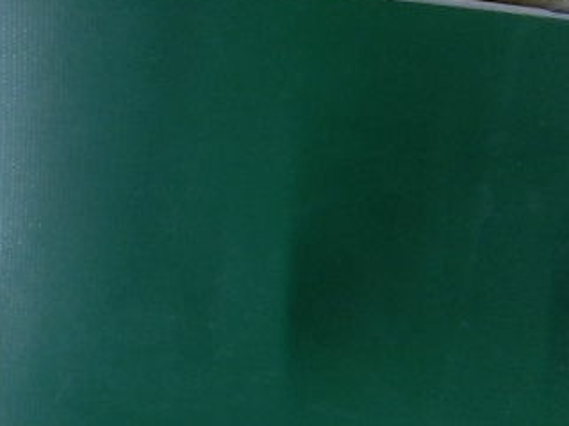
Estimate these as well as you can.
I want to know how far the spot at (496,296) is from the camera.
~0.194 m.

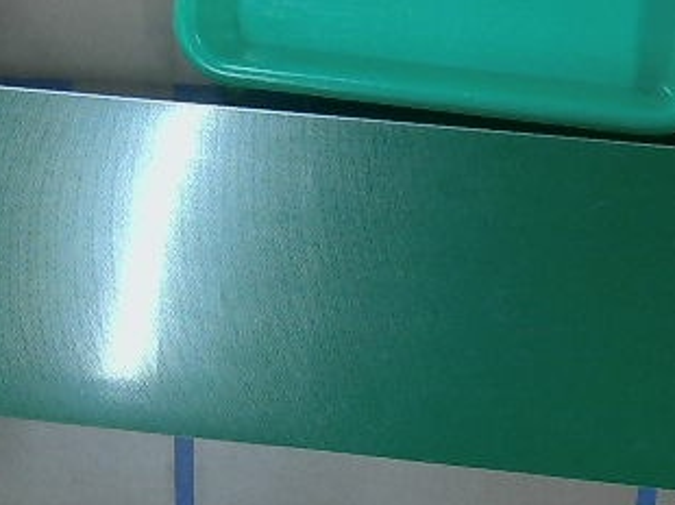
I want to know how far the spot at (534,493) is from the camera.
~0.513 m.

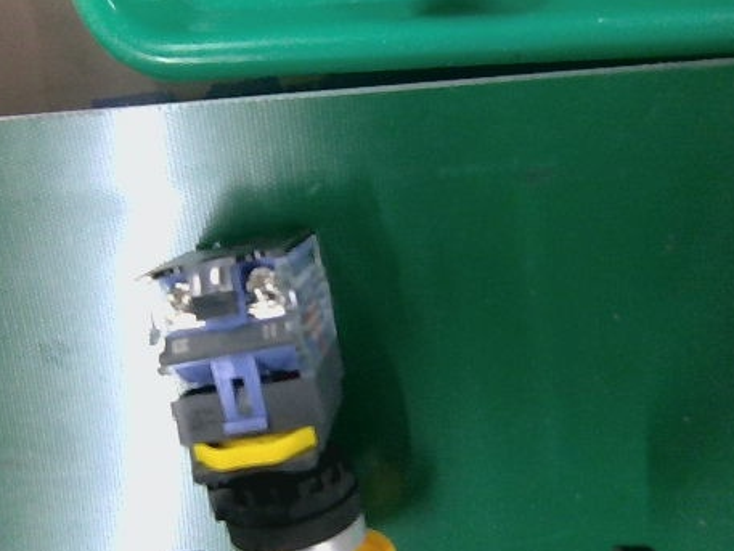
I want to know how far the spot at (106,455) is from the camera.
~0.172 m.

